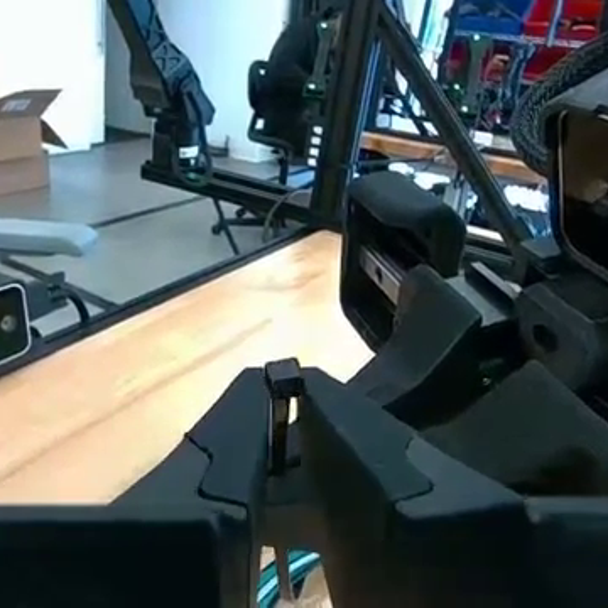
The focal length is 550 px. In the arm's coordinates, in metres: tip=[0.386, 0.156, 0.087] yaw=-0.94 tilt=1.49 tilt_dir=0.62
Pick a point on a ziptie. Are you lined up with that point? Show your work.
Ziptie: at (282, 380)
Going straight down, the gripper lands: below the image
Gap right in the image ≈ -0.005 m
Gap up in the image ≈ -0.006 m (measured parallel to the ground, though from here the point appears above the landing spot)
Image right, in the arm's axes = (cos(yaw), sin(yaw)) = (cos(-0.94), sin(-0.94)) = (0.590, -0.808)
Image up, in the arm's axes = (-sin(yaw), cos(yaw)) = (0.808, 0.590)
Move = gap right × image right + gap up × image up = -0.005 × (0.590, -0.808) + (-0.006) × (0.808, 0.590) = (-0.008, 0.001) m
New position = tip + move = (0.386, 0.156) + (-0.008, 0.001) = (0.378, 0.157) m
Length of the move = √((-0.008)² + 0.001²) = 0.008 m
Lined up (within 0.02 m)? 0.008 < 0.02, so yes
